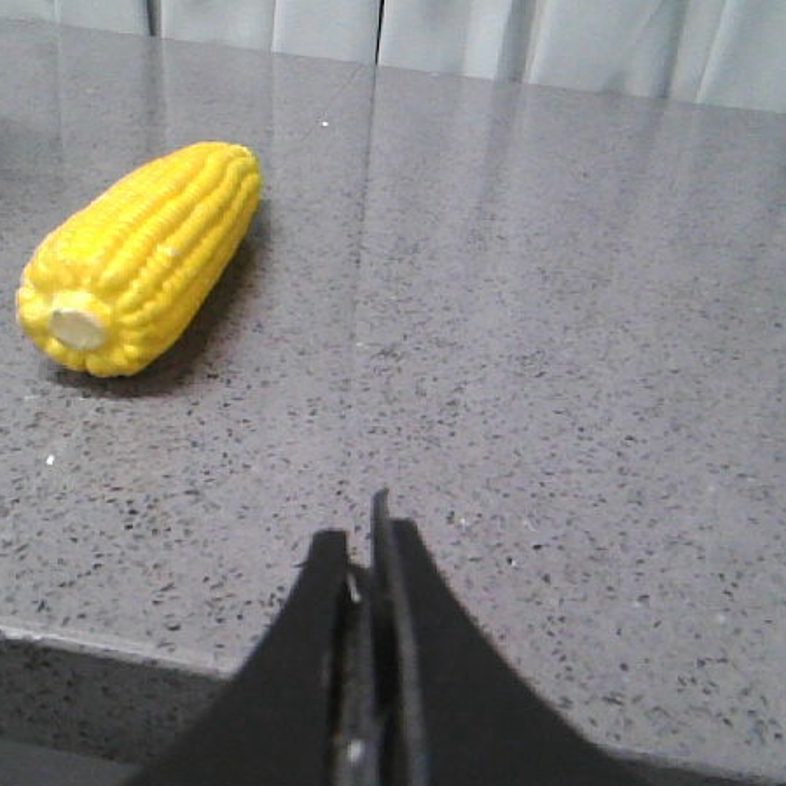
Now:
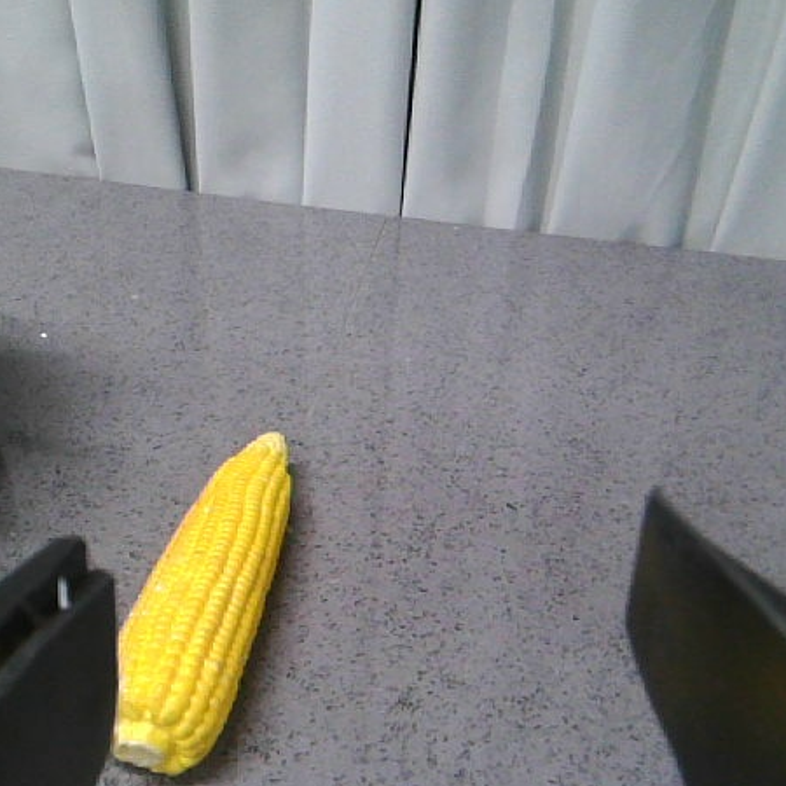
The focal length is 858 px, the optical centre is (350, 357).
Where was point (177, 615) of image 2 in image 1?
[126, 209]
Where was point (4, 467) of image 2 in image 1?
out of view
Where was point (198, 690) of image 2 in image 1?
[149, 266]
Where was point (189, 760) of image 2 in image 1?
[136, 349]
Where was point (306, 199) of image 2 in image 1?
[276, 47]
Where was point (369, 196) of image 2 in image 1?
[343, 42]
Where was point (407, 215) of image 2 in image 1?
[383, 63]
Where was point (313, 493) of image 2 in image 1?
[284, 219]
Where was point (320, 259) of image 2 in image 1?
[291, 83]
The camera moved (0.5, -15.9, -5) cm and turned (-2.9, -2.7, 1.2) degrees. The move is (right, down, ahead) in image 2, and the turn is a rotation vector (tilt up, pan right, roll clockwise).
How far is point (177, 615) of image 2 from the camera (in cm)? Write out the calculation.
In image 1: (126, 209)
Lens distortion: small
With the camera's turn undone = (126, 209) rotated by (2.9, 2.7, -1.2) degrees = (163, 170)
Disparity in y = 170 - 615 = -445 px
Pixels from centre = 170 - 357 = -187 px
Depth = (focal length * move down - pixels from centre * move ahead) / disparity = (858 * (-15.9) - (-187) * (-5)) / (-445) = (-13642.2 - 935) / (-445) = -14577.2 / (-445) = 32.8 cm
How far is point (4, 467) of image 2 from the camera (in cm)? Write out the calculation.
In image 1: out of view, so can't triangulate
Depth by eye: about 46.6 cm
